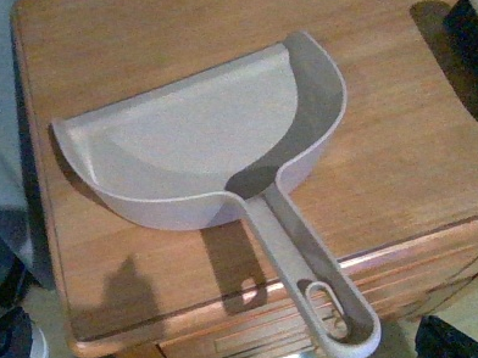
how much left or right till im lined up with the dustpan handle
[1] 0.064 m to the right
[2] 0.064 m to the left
[1]
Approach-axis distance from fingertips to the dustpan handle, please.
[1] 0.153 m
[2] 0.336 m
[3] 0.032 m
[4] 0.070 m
[1]
